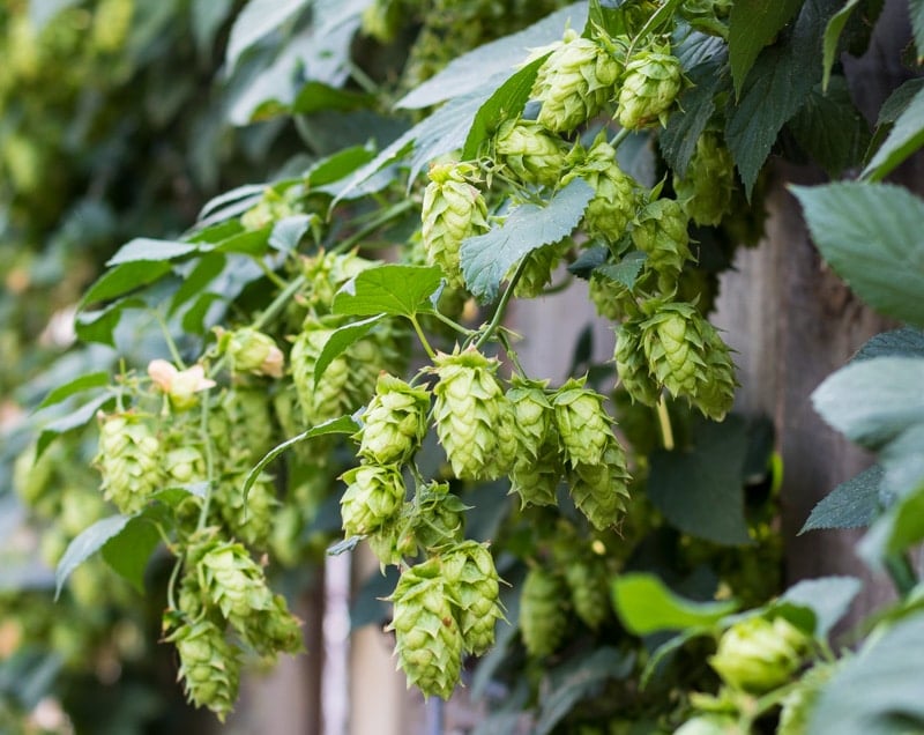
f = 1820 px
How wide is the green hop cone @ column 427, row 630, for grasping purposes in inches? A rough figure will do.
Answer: 1in
